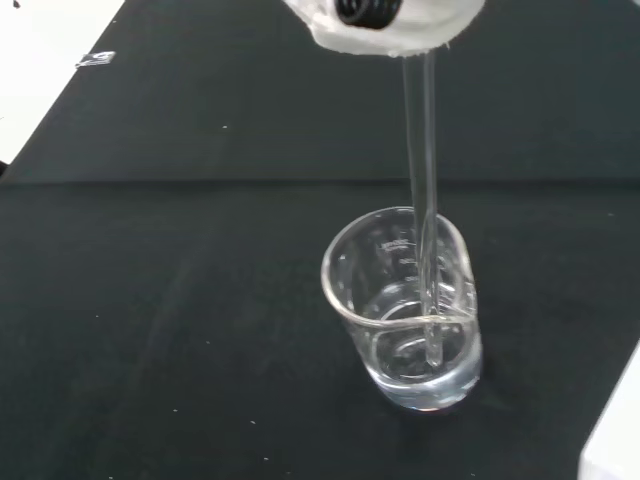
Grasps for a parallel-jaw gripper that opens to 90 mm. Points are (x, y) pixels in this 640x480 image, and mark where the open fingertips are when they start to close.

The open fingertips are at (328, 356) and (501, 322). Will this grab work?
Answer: Yes

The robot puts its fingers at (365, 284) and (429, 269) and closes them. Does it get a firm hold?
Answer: No

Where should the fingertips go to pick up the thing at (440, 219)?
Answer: [[315, 319], [490, 269]]

